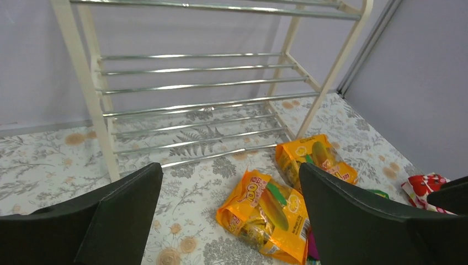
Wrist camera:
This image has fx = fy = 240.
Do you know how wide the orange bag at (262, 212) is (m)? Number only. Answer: 0.161
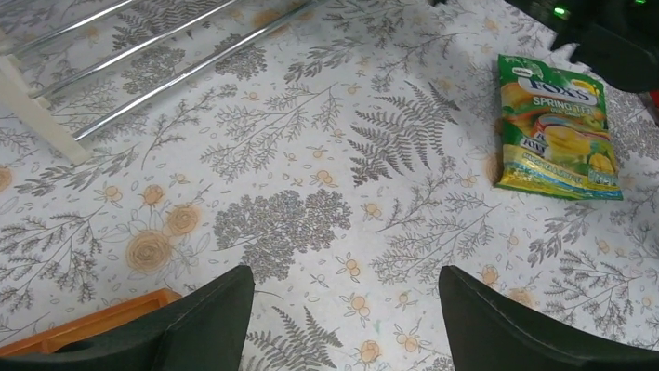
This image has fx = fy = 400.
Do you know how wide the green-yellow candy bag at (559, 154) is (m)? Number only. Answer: 0.117
